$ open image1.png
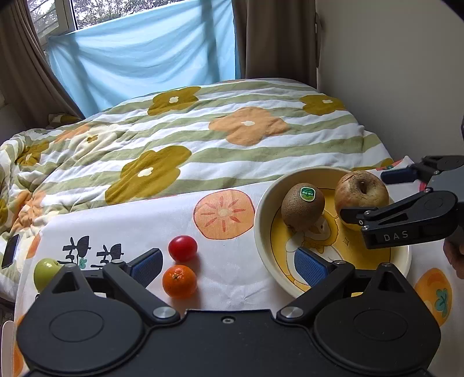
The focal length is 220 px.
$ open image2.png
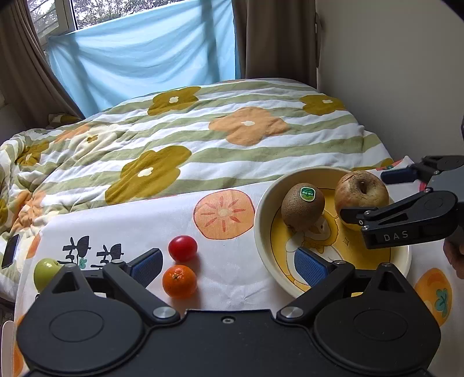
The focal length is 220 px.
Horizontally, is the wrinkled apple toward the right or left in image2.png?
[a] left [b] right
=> b
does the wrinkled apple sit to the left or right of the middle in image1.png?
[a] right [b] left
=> a
